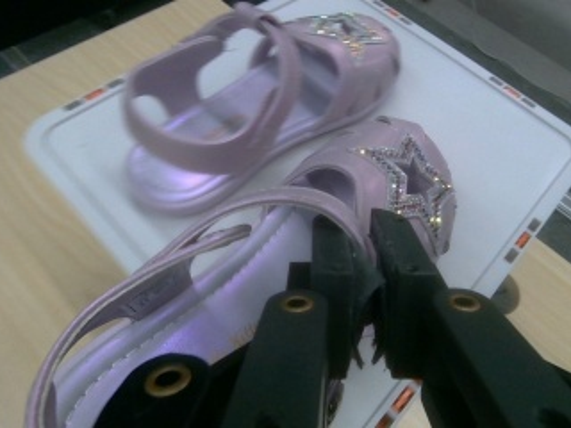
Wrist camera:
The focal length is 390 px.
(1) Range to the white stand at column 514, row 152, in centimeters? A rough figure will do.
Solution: 23 centimeters
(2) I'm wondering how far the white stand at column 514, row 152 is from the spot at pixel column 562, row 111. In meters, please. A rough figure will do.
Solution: 1.48 meters
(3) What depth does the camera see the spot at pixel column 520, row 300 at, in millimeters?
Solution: 359 millimeters
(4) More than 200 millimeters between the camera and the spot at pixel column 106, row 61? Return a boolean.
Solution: true
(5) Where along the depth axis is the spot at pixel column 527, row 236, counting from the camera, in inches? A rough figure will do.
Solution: 8 inches
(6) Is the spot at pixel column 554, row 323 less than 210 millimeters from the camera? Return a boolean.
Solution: false
